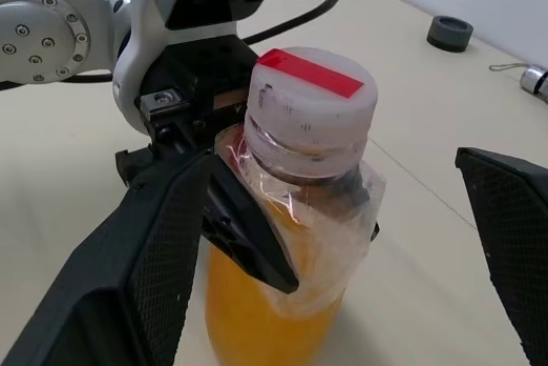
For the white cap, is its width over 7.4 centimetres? No
